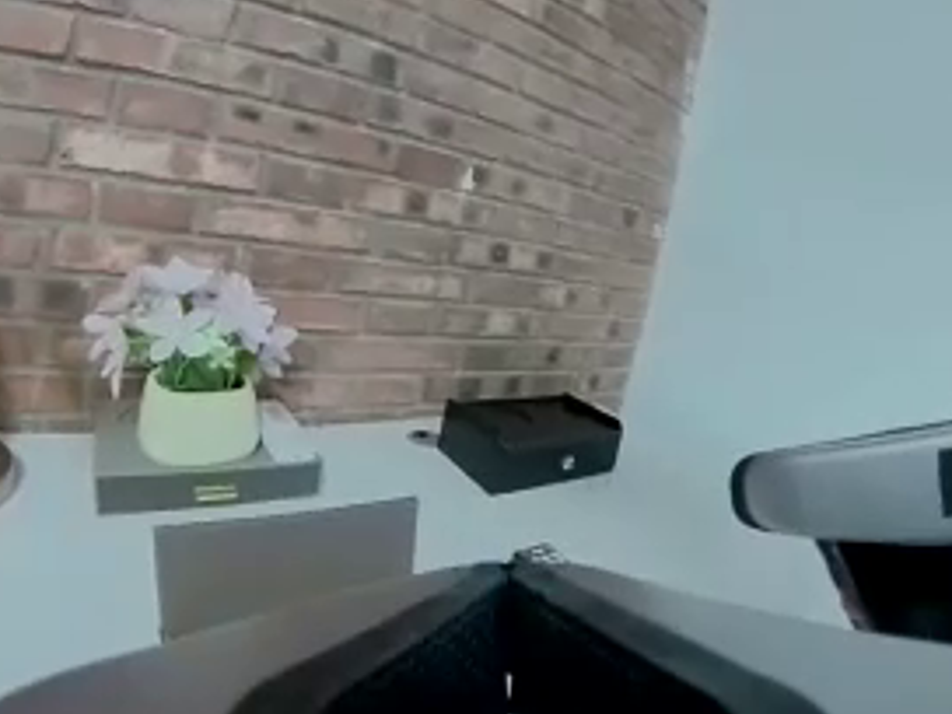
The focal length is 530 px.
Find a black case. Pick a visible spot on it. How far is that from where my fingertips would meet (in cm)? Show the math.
Where the fingertips would meet: pixel (537, 558), depth ~ 11.0 cm
Black case: pixel (519, 442), depth ~ 68.1 cm
Forward = object depth - fingertip depth = 68.1 - 11.0 = 57.1 cm
Right of the fingertips ~ 1.6 cm
Down from the fingertips ~ 11.4 cm
Distance = sqrt(forward**2 + right**2 + down**2) = sqrt(57.1**2 + 1.6**2 + 11.4**2) = 58.2 cm
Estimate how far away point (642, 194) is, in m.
1.064
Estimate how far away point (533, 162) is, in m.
0.874
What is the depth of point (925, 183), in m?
0.744
